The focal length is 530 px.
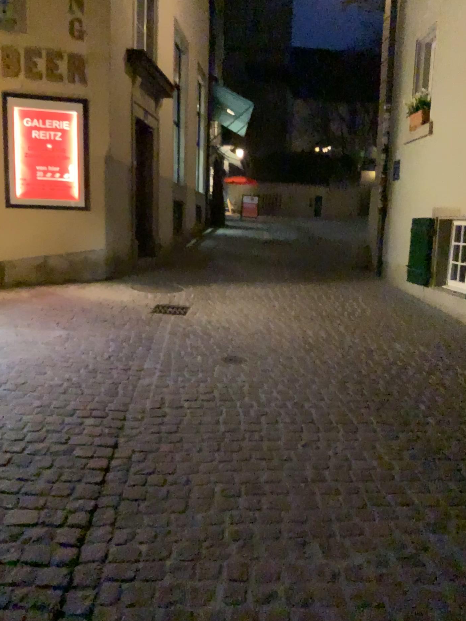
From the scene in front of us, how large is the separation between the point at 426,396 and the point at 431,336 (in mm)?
1564

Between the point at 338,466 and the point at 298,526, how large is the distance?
0.53 metres

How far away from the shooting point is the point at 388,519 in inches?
83.9

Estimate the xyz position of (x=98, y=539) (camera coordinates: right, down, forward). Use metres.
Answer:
(-0.50, 0.84, 1.98)

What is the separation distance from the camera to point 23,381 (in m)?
3.40

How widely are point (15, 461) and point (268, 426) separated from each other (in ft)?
4.24

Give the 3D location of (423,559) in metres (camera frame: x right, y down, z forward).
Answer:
(0.68, 0.88, 1.91)

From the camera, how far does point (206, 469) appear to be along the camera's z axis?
2500 mm

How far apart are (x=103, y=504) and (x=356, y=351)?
2682 millimetres

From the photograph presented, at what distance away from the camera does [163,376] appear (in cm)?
367

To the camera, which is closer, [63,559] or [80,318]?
[63,559]

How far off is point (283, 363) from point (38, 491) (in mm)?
2143

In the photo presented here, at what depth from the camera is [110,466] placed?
2.49 m

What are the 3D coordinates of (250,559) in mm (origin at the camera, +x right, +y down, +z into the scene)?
(63, 875, 1895)

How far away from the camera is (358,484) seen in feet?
7.83

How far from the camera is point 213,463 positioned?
8.36ft

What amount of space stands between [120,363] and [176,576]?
2200mm

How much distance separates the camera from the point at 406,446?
2748mm

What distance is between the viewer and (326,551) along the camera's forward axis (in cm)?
194
